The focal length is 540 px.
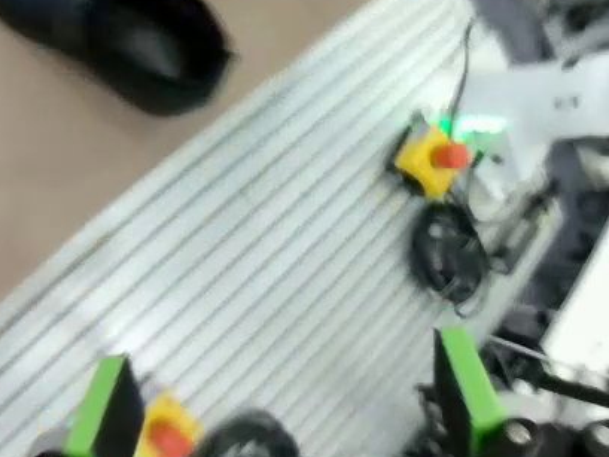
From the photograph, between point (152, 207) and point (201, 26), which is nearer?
point (201, 26)

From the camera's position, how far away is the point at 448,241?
0.792 meters

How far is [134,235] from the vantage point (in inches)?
22.01

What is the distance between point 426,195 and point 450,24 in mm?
297

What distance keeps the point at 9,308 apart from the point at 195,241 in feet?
0.720

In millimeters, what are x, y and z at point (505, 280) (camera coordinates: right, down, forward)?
(351, 93, 899)

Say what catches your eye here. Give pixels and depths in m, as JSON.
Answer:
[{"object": "yellow emergency-stop box", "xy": [438, 161], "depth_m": 0.701}]

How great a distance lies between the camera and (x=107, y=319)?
1.804 feet

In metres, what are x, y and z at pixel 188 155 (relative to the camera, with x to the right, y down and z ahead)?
(-0.128, -0.080, 0.585)

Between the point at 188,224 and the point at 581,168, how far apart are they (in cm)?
234.8

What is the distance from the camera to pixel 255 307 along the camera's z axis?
652mm

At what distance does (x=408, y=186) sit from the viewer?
2.552 ft

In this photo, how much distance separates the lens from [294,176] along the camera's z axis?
26.22 inches

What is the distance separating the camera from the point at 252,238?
0.641m

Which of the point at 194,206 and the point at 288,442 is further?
the point at 288,442

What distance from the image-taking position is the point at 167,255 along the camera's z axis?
582mm

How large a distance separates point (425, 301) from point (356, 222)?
191 mm

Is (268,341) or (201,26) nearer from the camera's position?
(201,26)
